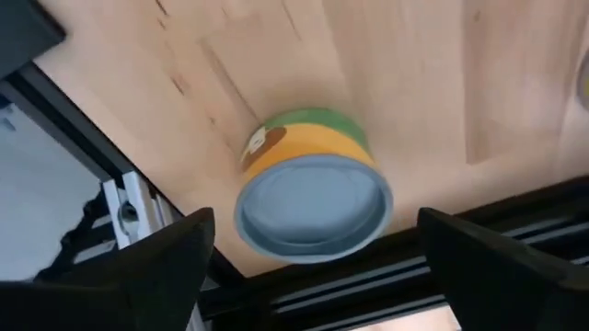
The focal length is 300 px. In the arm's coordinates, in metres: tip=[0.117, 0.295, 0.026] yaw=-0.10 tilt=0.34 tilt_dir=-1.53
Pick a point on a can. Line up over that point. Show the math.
Can: at (282, 216)
Where the gripper would land: (314, 181)
Gap right in the image ~ -0.014 m
Gap up in the image ~ -0.021 m
Image right, in the arm's axes = (cos(yaw), sin(yaw)) = (cos(-0.10), sin(-0.10)) = (0.995, -0.100)
Image up, in the arm's axes = (-sin(yaw), cos(yaw)) = (0.100, 0.995)
Move = gap right * image right + gap up * image up = -0.014 * (0.995, -0.100) + (-0.021) * (0.100, 0.995) = (-0.016, -0.019) m
Goal = tip + move = (0.117, 0.295) + (-0.016, -0.019) = (0.101, 0.276) m
Length of the move = sqrt((-0.016)**2 + (-0.019)**2) = 0.025 m
Already lined up (within 0.02 m)? 0.025 >= 0.02, so no
